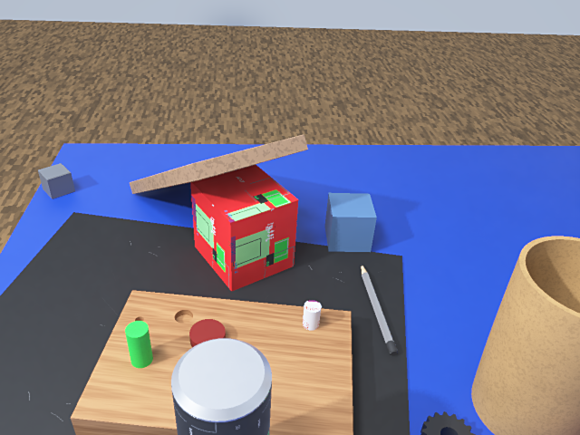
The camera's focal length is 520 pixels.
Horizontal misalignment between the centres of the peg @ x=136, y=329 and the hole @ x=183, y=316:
55 millimetres
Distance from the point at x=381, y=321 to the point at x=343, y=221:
119 millimetres
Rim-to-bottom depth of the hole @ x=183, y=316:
7 millimetres
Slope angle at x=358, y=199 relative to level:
0°
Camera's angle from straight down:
55°
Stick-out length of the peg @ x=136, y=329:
35 millimetres
